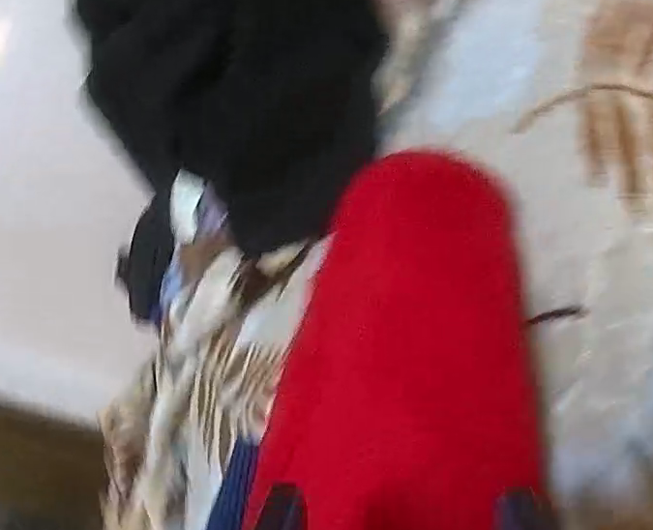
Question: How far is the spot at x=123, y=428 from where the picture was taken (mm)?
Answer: Approx. 650 mm

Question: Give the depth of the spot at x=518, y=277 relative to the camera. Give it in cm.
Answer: Approx. 21.1 cm

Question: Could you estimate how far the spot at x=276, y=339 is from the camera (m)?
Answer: Approx. 0.416 m

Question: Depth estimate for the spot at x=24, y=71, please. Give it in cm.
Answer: Approx. 75.1 cm

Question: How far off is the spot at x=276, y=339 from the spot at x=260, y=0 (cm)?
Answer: Approx. 24.1 cm

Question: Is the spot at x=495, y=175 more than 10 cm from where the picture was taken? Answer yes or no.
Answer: Yes

